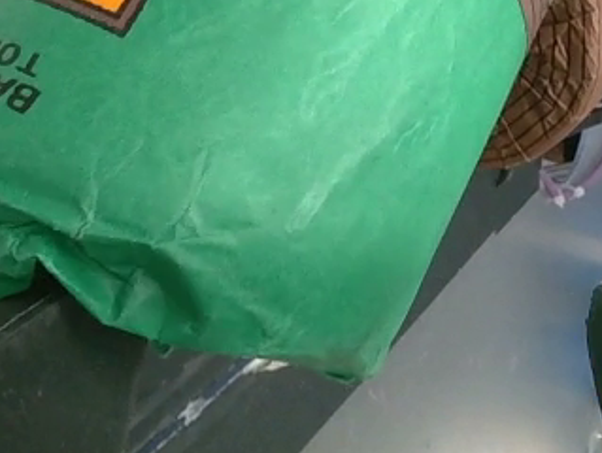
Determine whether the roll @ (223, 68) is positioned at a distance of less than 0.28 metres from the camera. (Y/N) Y.
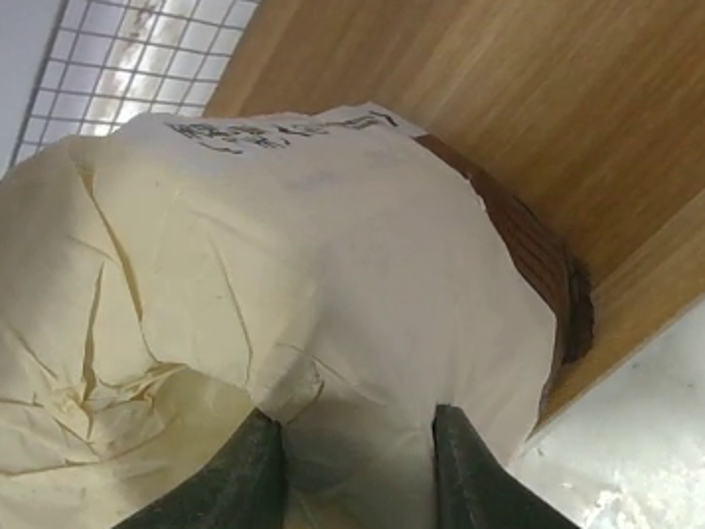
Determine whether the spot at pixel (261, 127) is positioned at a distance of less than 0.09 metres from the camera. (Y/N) N.
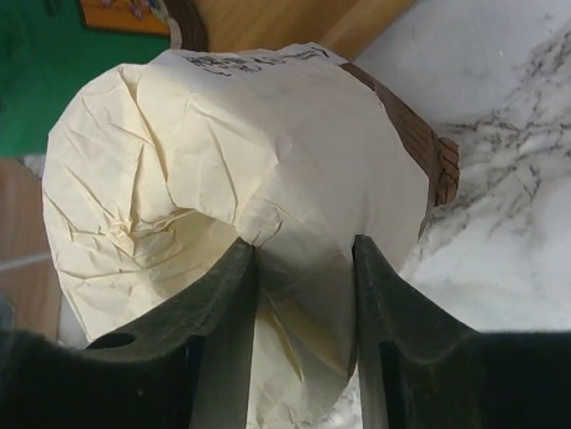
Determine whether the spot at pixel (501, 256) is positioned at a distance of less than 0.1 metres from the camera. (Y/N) N.
